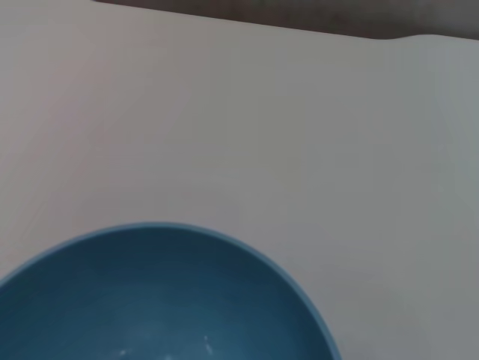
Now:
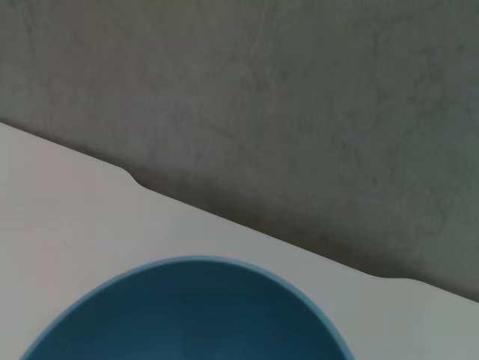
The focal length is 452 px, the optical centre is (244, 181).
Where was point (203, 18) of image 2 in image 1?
out of view
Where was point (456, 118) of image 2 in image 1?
out of view
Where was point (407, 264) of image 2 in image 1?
[420, 22]
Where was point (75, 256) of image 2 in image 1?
[28, 82]
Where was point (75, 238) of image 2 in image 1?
[25, 66]
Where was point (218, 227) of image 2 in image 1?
[191, 26]
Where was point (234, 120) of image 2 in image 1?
out of view
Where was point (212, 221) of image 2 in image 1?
[183, 21]
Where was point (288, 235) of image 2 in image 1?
[277, 25]
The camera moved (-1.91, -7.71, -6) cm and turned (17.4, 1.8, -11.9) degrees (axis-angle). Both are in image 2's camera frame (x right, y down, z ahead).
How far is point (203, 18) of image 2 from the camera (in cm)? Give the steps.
Match in image 1: out of view, so can't triangulate
Depth ~ 49.3 cm
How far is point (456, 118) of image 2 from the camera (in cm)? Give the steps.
Match in image 1: out of view, so can't triangulate
Depth ~ 45.4 cm
